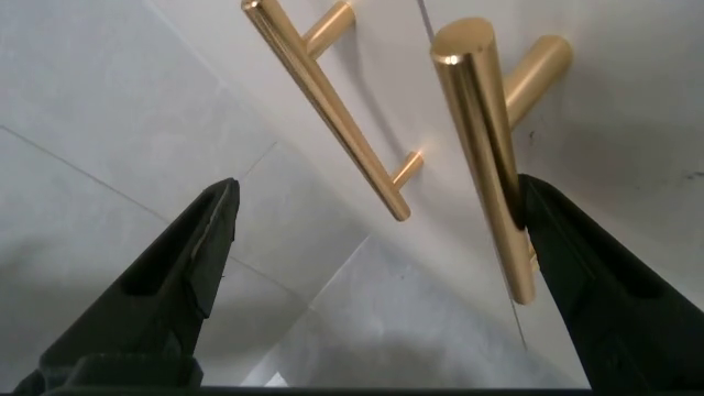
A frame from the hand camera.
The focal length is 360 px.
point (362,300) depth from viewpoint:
834mm
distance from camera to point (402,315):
778mm
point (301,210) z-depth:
735mm
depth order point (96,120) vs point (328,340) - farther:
point (328,340)
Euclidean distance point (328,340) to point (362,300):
119mm
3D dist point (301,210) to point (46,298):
429mm
